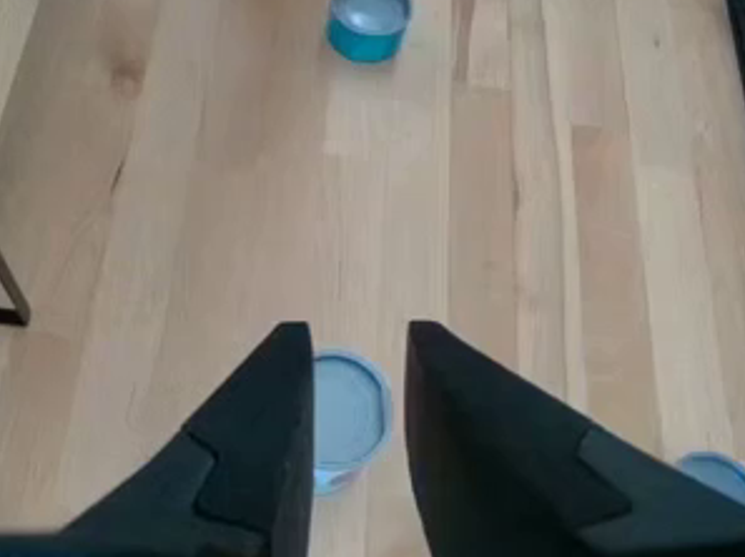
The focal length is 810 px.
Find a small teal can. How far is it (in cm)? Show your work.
Pixel: (367, 16)
Edge pixels: (329, 5), (406, 31)
Size in the image = sqrt((406 - 329)^2 + (31 - 5)^2) = 81 px
Physical size ≈ 6.2 cm
Distance = focal length * physical size / size in the image = 810 * 6.2 / 81 = 62.0 cm
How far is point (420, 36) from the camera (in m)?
0.660
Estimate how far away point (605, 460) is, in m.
0.067
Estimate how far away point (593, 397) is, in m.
0.529
